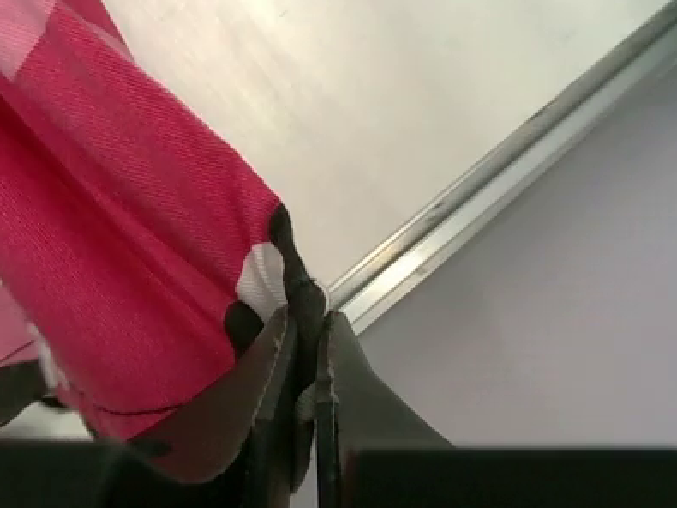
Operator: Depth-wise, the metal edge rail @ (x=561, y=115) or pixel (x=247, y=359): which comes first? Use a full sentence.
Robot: Of the metal edge rail @ (x=561, y=115) and pixel (x=247, y=359), the one in front from the camera's view is pixel (x=247, y=359).
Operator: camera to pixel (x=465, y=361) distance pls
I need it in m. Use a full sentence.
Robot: Pixel (x=465, y=361) sits 0.30 metres from the camera.
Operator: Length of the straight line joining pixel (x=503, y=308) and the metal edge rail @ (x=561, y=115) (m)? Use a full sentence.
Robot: Taking depth into account, pixel (x=503, y=308) and the metal edge rail @ (x=561, y=115) are 0.09 metres apart.
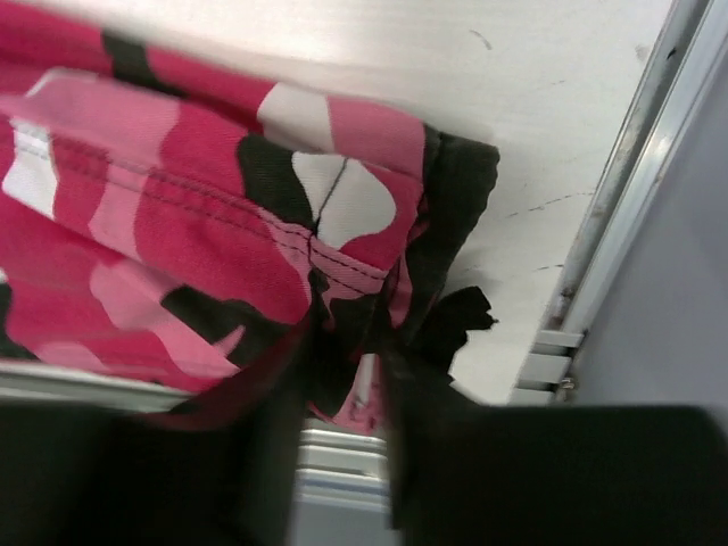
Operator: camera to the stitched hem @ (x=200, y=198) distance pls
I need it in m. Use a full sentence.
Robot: The stitched hem @ (x=200, y=198) sits 0.15 metres from the camera.
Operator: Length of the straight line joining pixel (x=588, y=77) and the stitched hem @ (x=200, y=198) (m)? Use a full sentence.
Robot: Taking depth into account, pixel (x=588, y=77) and the stitched hem @ (x=200, y=198) are 0.13 metres apart.
